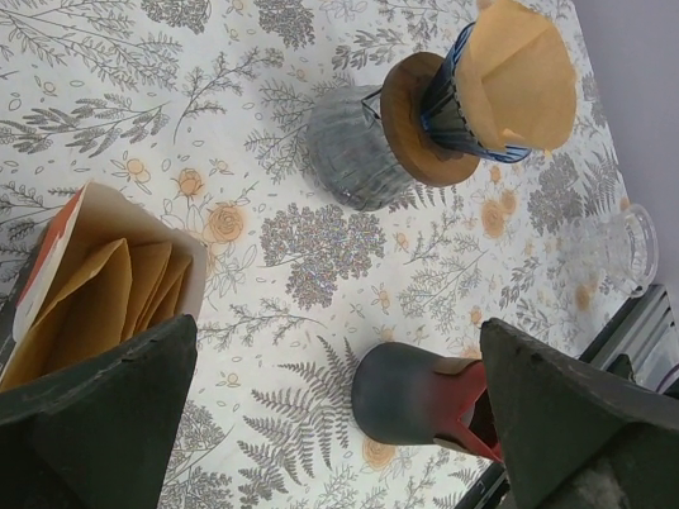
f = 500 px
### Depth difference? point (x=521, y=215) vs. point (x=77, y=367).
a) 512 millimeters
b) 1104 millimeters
a)

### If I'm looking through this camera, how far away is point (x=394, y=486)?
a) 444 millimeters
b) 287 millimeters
a)

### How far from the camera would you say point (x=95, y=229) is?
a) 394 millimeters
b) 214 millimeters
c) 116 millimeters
b)

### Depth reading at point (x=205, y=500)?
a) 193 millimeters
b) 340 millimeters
b)

